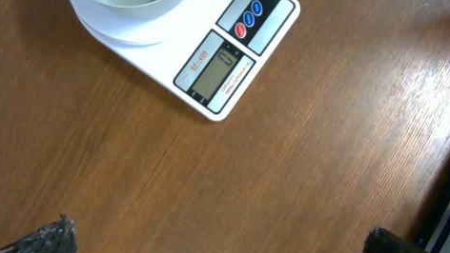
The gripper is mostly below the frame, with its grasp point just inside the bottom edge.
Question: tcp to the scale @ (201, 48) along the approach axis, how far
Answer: 24.1cm

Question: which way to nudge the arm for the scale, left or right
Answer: left

